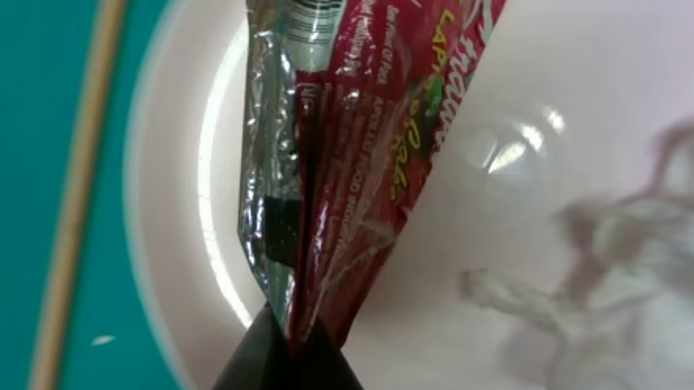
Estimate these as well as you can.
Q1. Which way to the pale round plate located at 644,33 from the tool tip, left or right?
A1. right

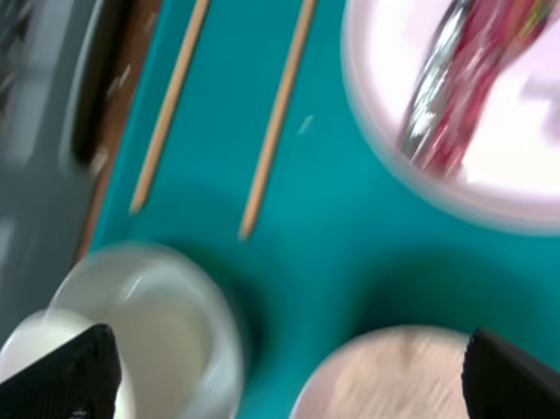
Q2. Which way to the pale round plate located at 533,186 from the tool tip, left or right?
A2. right

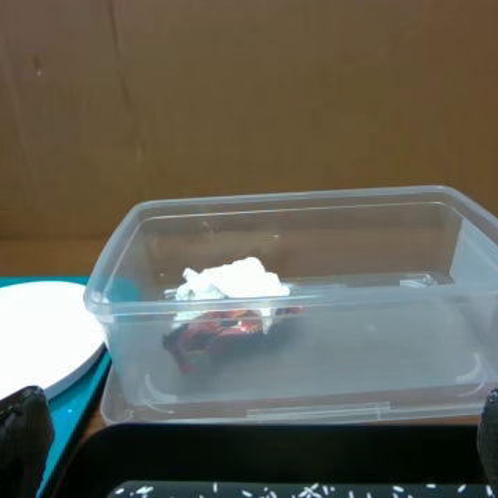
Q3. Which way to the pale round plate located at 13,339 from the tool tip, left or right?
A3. left

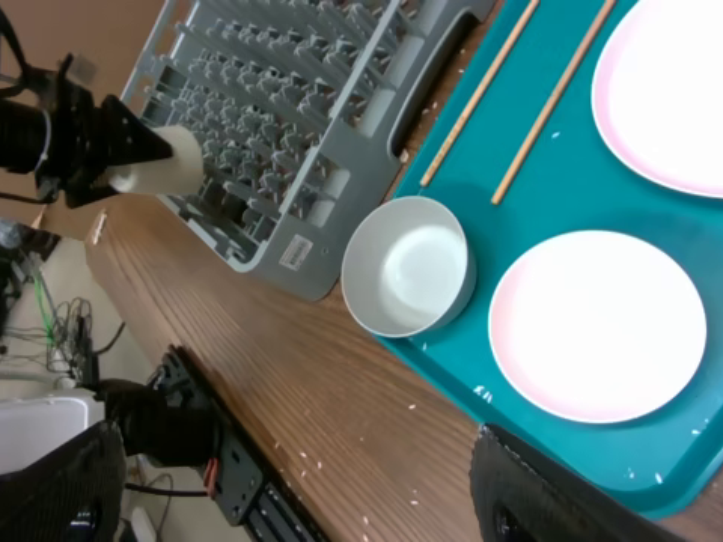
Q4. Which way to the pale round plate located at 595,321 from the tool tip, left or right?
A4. right

